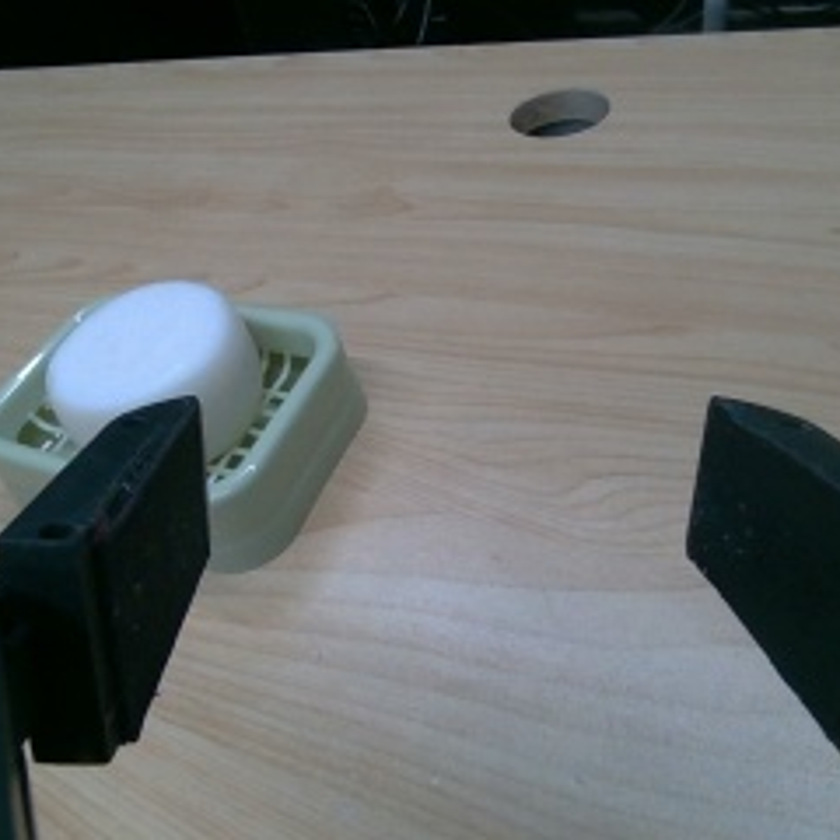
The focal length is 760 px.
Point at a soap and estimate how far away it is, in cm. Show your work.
Pixel: (155, 355)
Opposite edges: (47, 371), (260, 371)
Span in pixels = 260 − 47 = 213 px
Physical span ≈ 6.7 cm
Distance from the camera = focal length × physical span / span in pixels = 760 × 6.7 / 213 = 23.9 cm
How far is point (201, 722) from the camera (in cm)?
20.4
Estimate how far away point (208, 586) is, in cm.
23.4
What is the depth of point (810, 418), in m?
0.226
